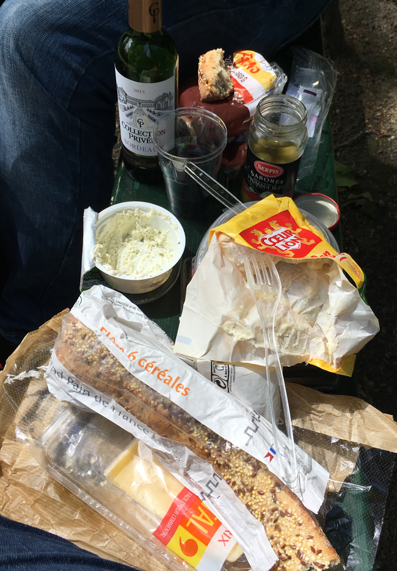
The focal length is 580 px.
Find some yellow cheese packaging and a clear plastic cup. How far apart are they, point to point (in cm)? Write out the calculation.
Yellow cheese packaging: at (173, 509), depth ≈ 45.8 cm
Clear plastic cup: at (192, 147), depth ≈ 57.6 cm
Gap in the image plane ≈ 31.5 cm
Depth gap = 57.6 - 45.8 = 11.8 cm
Straight-line distance = √(gap in the image plane² + depth gap²) = √(31.5² + 11.8²) = 33.6 cm
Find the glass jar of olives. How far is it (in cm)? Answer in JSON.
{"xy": [275, 148], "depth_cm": 50.7}
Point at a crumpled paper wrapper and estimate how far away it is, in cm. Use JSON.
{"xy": [298, 313], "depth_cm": 47.2}
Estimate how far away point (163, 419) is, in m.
0.467
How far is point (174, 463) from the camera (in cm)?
47.0
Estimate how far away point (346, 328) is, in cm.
45.8
